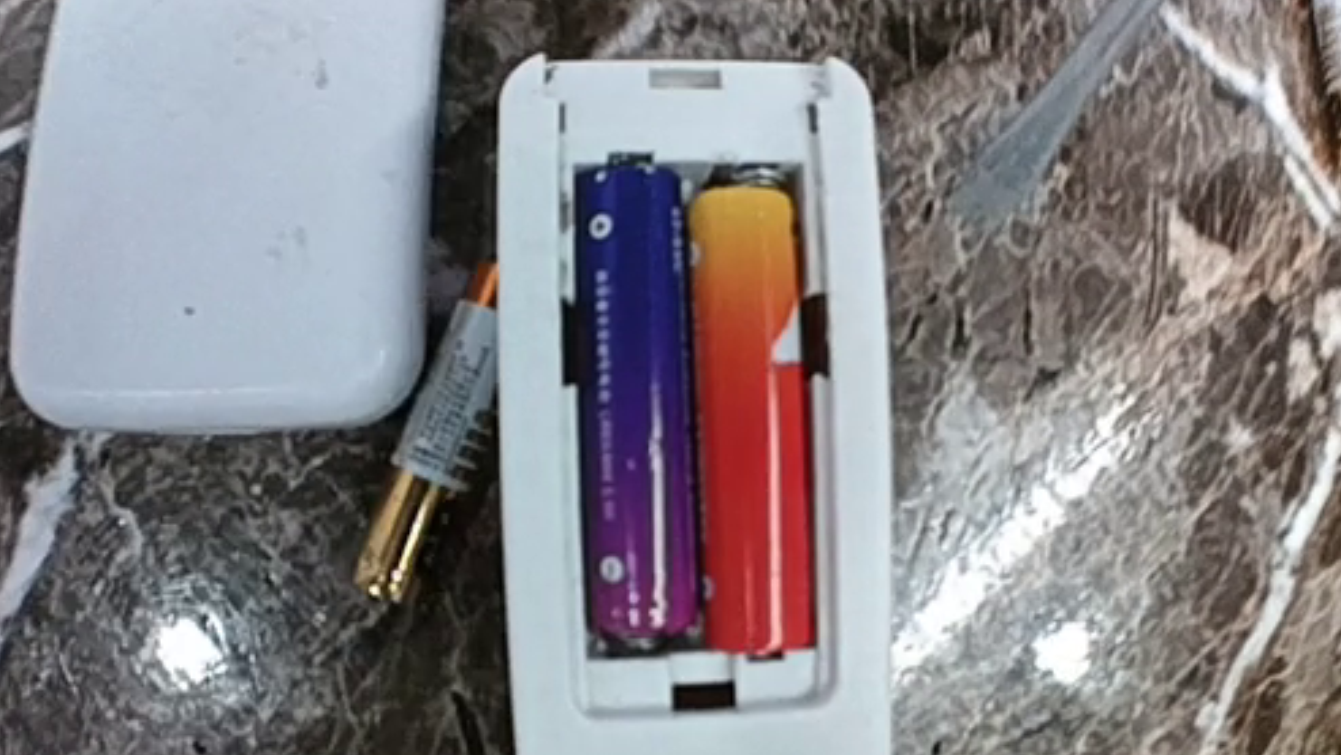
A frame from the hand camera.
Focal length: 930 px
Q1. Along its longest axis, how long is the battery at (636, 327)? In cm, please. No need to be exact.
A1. 4

